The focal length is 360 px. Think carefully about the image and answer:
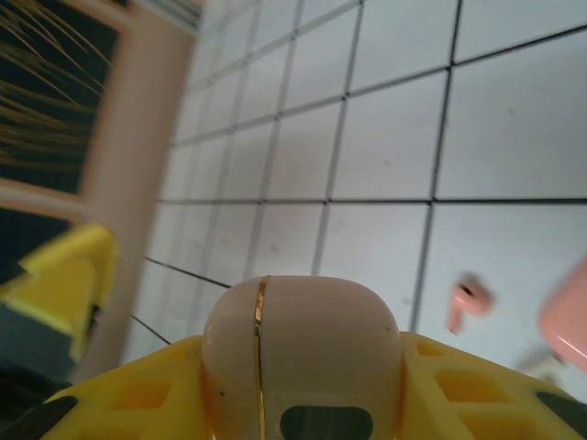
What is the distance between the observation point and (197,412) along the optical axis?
63 millimetres

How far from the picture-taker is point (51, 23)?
1.916 ft

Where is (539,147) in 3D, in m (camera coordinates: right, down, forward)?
(0.142, -0.044, 0.206)

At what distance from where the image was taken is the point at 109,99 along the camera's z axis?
64.2cm

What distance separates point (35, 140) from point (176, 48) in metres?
0.314

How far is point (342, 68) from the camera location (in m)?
0.346

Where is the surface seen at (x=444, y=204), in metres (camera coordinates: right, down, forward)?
(0.101, -0.013, 0.242)

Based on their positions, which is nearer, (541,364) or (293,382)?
(293,382)

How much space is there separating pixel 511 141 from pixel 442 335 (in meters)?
0.126

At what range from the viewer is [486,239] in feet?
0.713

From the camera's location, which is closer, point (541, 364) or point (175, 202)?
point (541, 364)

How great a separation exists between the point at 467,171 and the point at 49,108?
2.100 ft

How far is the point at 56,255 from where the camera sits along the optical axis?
21.0cm

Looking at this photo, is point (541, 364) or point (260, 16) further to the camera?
point (260, 16)

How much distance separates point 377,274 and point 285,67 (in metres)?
0.275

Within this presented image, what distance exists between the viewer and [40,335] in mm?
192

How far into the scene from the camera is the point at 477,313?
0.693ft
